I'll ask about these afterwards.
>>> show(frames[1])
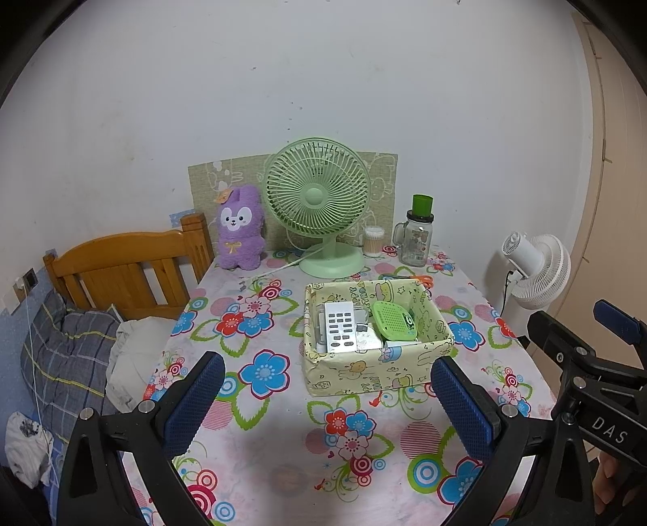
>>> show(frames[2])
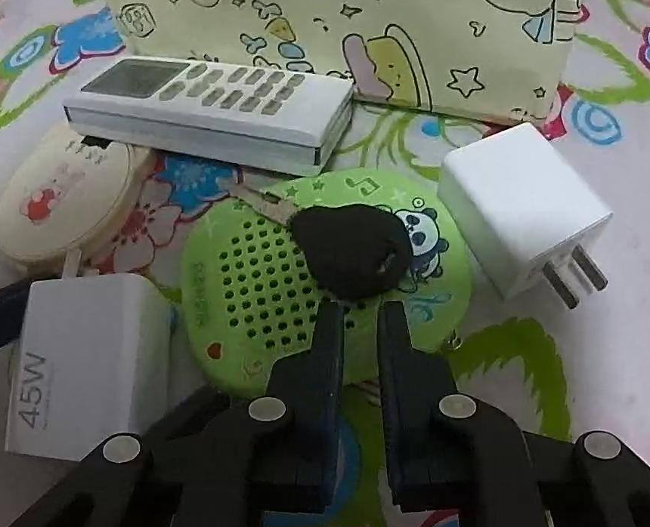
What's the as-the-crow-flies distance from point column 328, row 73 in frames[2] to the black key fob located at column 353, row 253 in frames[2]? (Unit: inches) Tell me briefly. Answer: Straight line: 3.2in.
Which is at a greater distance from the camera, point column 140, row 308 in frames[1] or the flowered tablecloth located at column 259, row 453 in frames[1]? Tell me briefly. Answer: Point column 140, row 308 in frames[1], by depth.
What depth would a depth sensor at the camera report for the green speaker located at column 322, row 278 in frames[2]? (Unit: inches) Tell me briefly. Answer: Roughly 5.3in.
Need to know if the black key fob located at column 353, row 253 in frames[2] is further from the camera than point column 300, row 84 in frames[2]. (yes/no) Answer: no
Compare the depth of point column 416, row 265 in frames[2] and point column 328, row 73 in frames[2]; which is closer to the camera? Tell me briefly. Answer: Point column 416, row 265 in frames[2] is closer.
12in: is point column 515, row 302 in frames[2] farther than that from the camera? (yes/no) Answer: no
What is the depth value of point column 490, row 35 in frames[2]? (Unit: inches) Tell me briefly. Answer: Depth: 5.3in.
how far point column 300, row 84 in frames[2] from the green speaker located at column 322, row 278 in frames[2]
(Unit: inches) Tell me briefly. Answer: approx 3.1in
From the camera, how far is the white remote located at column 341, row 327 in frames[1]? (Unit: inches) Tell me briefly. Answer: The camera is 14.2in from the white remote located at column 341, row 327 in frames[1].
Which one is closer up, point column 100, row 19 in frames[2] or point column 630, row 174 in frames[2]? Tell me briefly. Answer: Point column 630, row 174 in frames[2] is closer.
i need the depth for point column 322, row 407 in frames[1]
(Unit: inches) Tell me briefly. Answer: I'd estimate 12.5in.
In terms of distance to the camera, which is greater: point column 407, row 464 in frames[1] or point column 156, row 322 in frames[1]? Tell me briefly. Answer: That would be point column 156, row 322 in frames[1].
